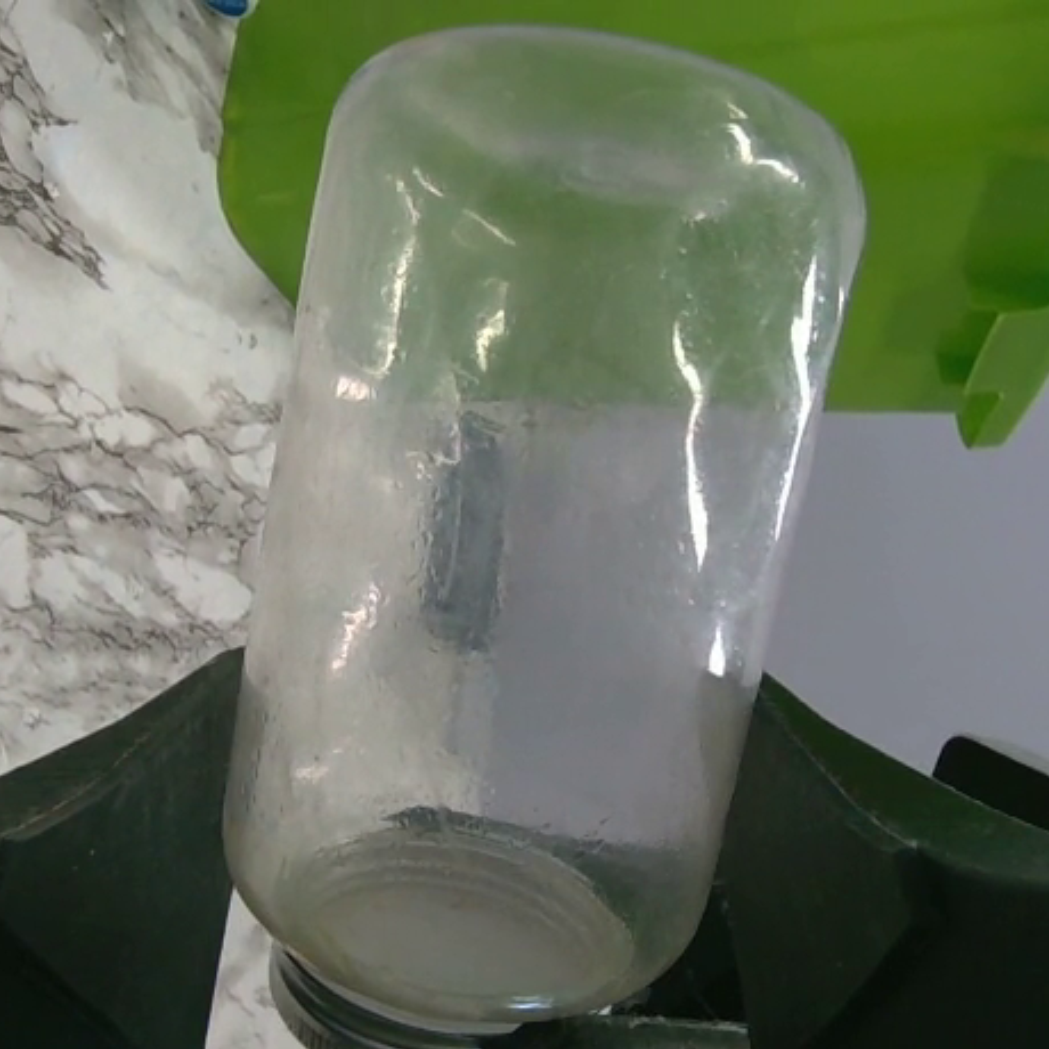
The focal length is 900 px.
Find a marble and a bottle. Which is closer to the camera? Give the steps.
Marble: pixel (37, 336), depth ≈ 30.9 cm
Bottle: pixel (584, 245), depth ≈ 9.7 cm
Depths: 9.7 < 30.9
Answer: bottle
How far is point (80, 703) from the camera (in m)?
0.329
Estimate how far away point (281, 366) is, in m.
0.468
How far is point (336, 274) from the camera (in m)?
0.103
